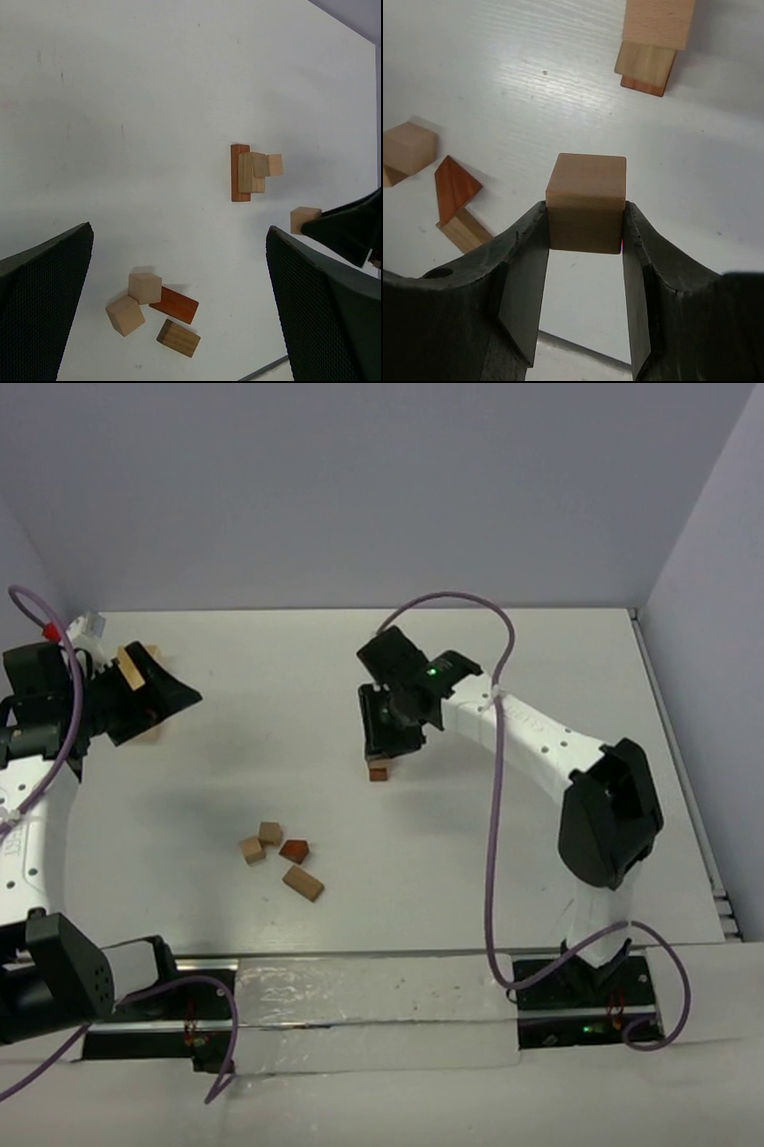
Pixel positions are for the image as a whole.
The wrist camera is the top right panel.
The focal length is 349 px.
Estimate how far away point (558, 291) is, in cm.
35.0
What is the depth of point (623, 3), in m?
0.224
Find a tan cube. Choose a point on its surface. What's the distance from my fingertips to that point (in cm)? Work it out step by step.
Where the fingertips would meet: pixel (586, 210), depth ≈ 14.9 cm
Tan cube: pixel (586, 193), depth ≈ 12.7 cm
Forward = object depth - fingertip depth = 12.7 - 14.9 = -2.2 cm
Right of the fingertips ≈ 0.1 cm
Down from the fingertips ≈ -0.9 cm
Total distance = √(forward² + right² + down²) = √((-2.2)² + 0.1² + (-0.9)²) = 2.4 cm
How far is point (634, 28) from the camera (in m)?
0.160
